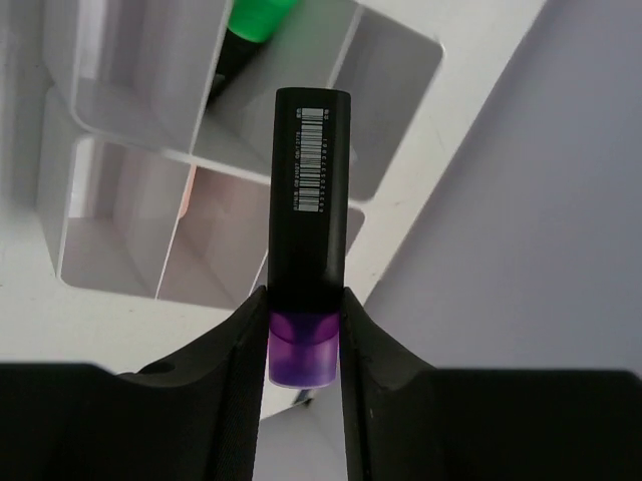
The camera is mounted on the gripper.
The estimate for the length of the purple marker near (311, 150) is 10.3 cm.
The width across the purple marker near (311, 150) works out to 2.6 cm.
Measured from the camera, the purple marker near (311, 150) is 12.3 cm away.
